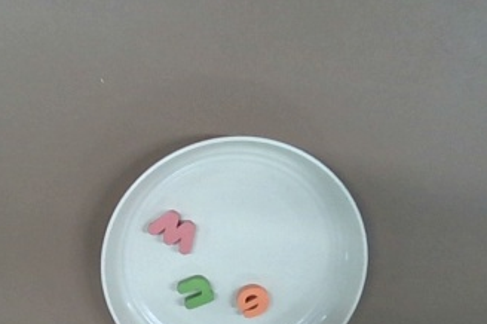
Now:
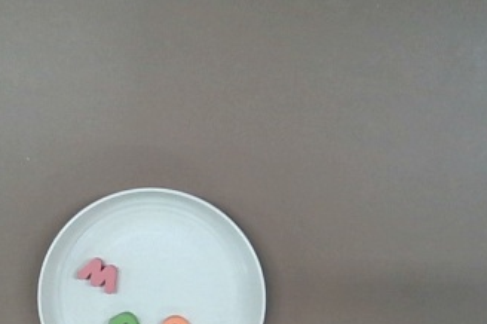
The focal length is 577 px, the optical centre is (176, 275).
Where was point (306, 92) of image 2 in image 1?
[456, 35]
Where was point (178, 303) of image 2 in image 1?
[260, 271]
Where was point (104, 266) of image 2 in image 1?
[181, 222]
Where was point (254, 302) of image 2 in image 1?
[351, 275]
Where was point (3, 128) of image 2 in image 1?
[74, 37]
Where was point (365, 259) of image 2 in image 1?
[480, 241]
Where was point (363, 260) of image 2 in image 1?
[477, 242]
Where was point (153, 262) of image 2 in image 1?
[239, 221]
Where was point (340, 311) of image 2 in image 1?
[439, 295]
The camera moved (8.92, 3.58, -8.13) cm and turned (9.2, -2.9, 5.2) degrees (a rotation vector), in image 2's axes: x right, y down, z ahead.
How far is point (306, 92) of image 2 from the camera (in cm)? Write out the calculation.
Match in image 1: (456, 35)
Lens distortion: small
Corrected for the turn = (456, 35) rotated by (-9.2, 2.9, -5.2) degrees = (458, 109)
Shift in x = 458 − 306 = 152 px
Pixels from centre = 458 − 176 = 282 px
Depth = (focal length × move right − pixels from centre × move ahead) ÷ shift = (577 × 8.92 − 282 × (-8.13)) ÷ 152 = (5146.84 − (-2292.66)) ÷ 152 = 7439.5 ÷ 152 = 48.9 cm
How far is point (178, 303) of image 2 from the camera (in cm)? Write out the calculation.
Match in image 1: (260, 271)
Lens distortion: small
Corrected for the turn = (260, 271) rotated by (-9.2, 2.9, -5.2) degrees = (295, 355)
Shift in x = 295 − 178 = 117 px
Pixels from centre = 295 − 176 = 119 px
Depth = (focal length × move right − pixels from centre × move ahead) ÷ shift = (577 × 8.92 − 119 × (-8.13)) ÷ 117 = (5146.84 − (-967.47)) ÷ 117 = 6114.31 ÷ 117 = 52.3 cm
